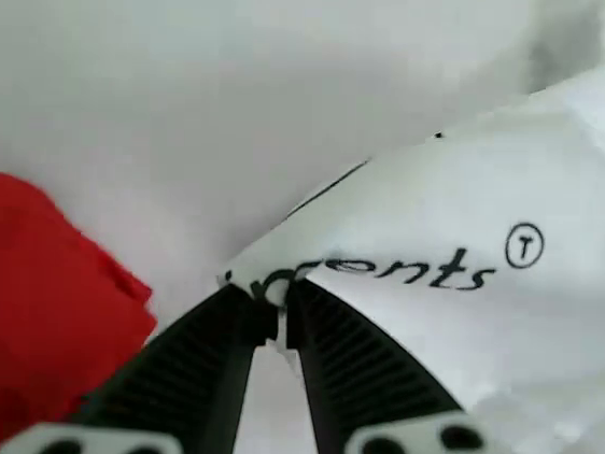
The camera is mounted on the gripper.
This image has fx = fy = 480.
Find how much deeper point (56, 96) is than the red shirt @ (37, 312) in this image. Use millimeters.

35

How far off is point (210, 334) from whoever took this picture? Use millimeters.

106

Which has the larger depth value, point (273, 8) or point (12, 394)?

point (273, 8)

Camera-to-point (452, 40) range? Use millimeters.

232

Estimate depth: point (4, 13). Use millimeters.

240

